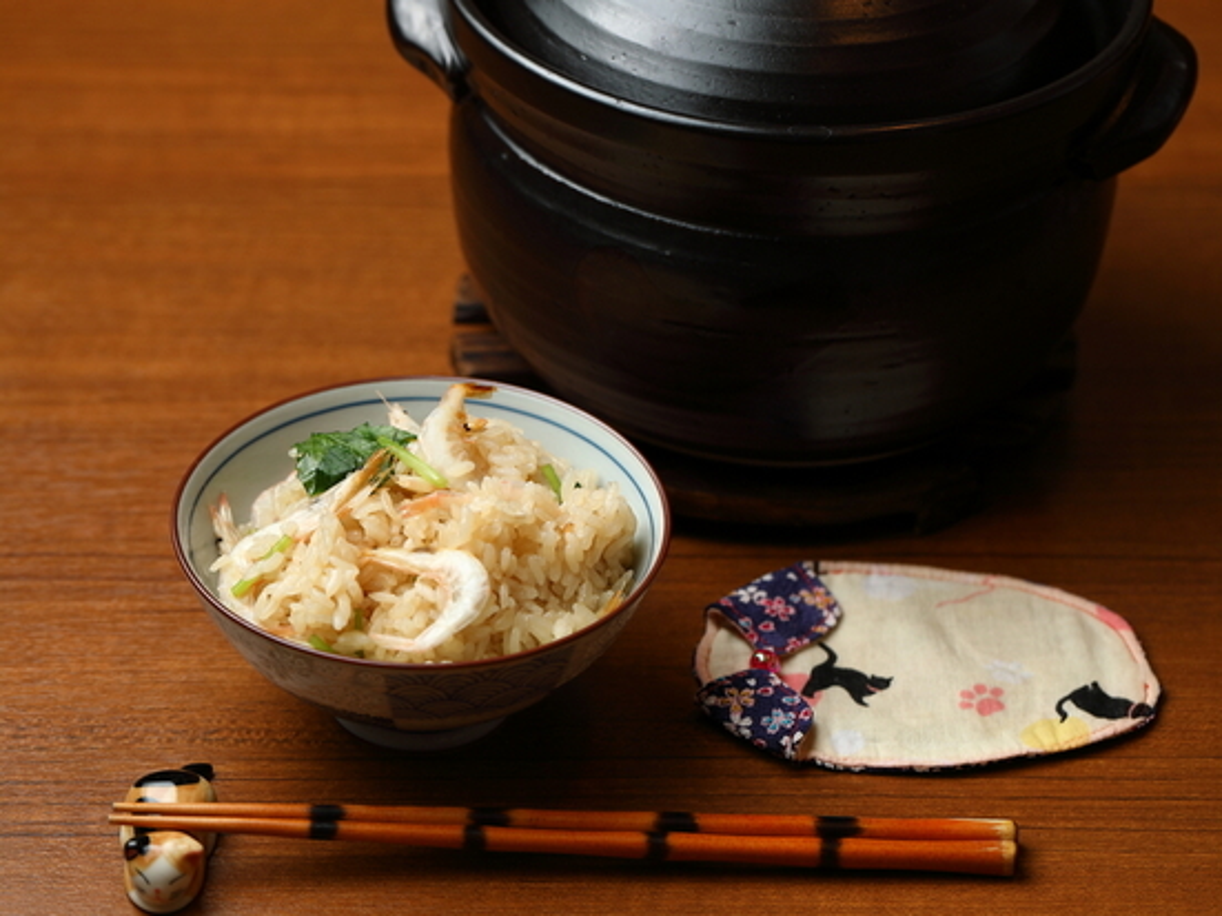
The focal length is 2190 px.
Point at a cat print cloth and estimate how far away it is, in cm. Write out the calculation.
Pixel: (917, 668)
Edge pixels: (695, 659), (1156, 682)
Size in the image = sqrt((1156 - 695)^2 + (682 - 659)^2) = 462 px
Physical size: about 12.7 cm
Depth = focal length * physical size / size in the image = 2190 * 12.7 / 462 = 60.2 cm
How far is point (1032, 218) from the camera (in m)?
0.608
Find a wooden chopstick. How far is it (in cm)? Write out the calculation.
Pixel: (615, 839)
Edge pixels: (109, 819), (1014, 859)
Size in the image = sqrt((1014 - 109)^2 + (859 - 819)^2) = 906 px
Physical size: about 22.1 cm
Depth = focal length * physical size / size in the image = 2190 * 22.1 / 906 = 53.4 cm
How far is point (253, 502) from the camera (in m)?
0.592
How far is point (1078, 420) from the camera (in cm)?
71.1
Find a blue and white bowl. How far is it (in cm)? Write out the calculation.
Pixel: (413, 684)
Edge pixels: (174, 542), (648, 586)
Size in the image = sqrt((648 - 174)^2 + (586 - 542)^2) = 476 px
Physical size: about 12.0 cm
Depth = focal length * physical size / size in the image = 2190 * 12.0 / 476 = 55.2 cm
